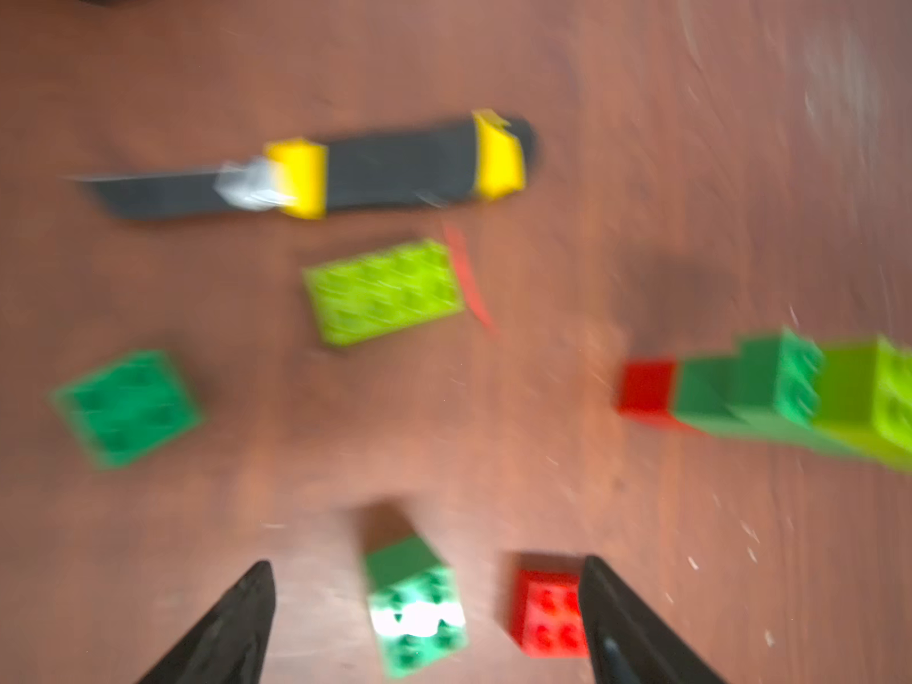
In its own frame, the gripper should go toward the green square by 0.6 centimeters left and 6.3 centimeters down.
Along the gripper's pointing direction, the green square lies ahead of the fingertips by 3.1 centimeters.
